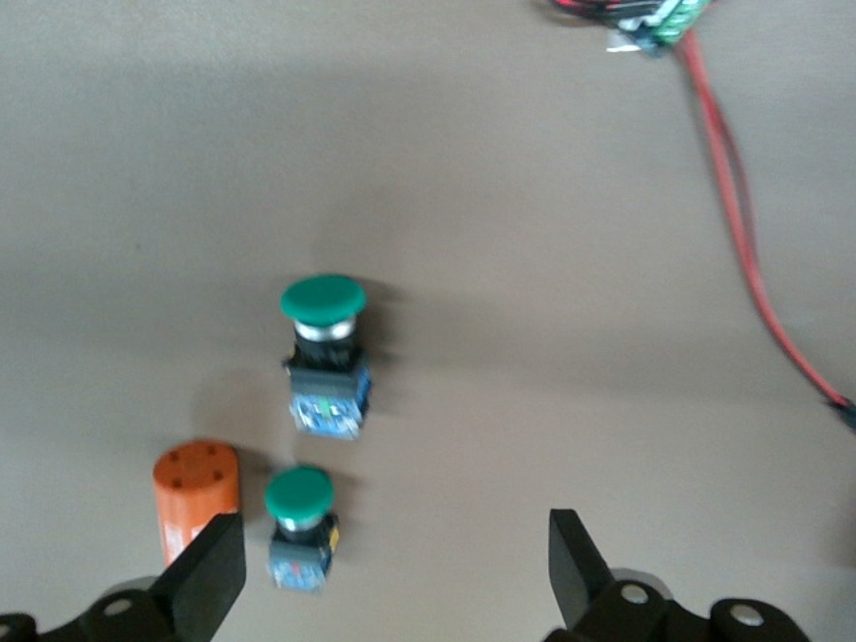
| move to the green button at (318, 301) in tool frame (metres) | left by 0.042, up by 0.067 and forward by 0.081 |
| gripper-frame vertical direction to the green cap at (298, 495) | down |
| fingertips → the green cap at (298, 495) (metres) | 0.155 |
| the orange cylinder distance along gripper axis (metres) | 0.126 |
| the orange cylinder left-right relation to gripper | left |
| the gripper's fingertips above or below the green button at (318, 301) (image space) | below |
